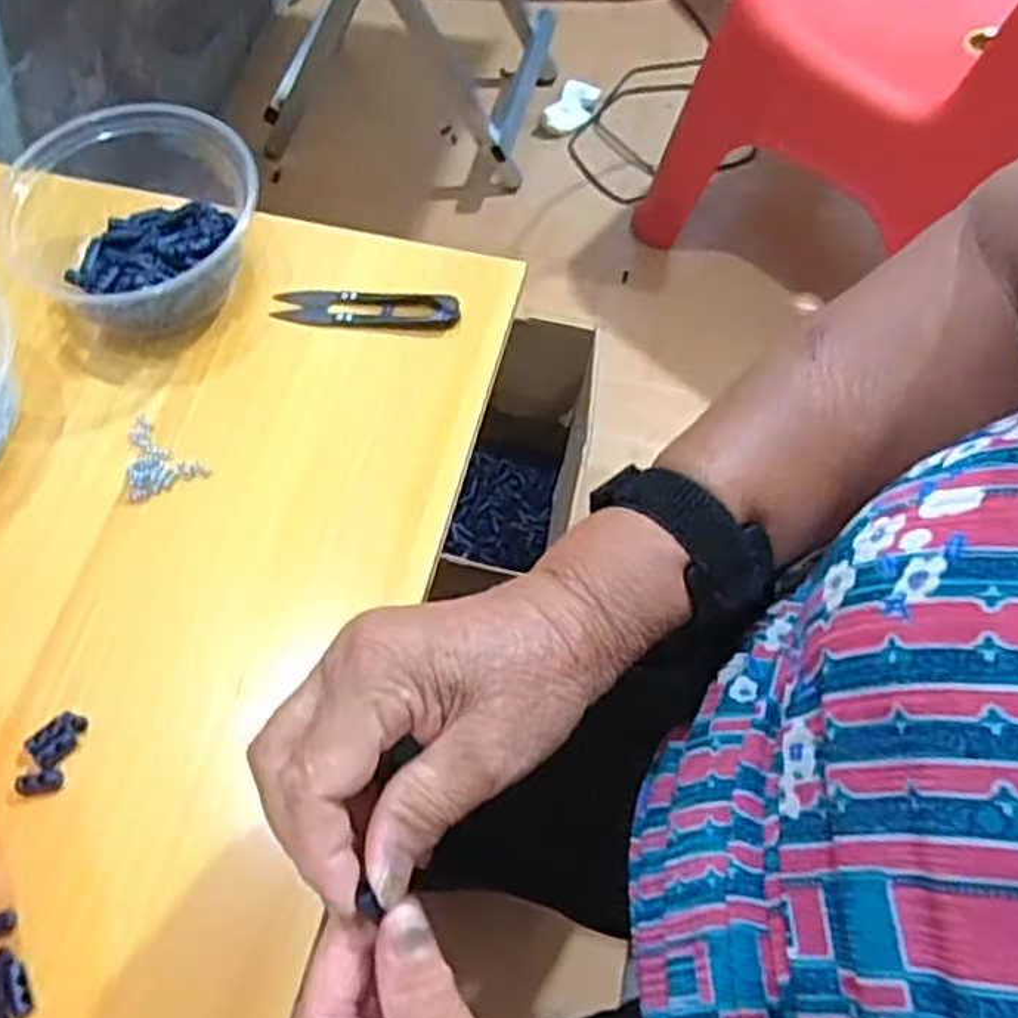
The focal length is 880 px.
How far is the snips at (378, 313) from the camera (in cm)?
48.6
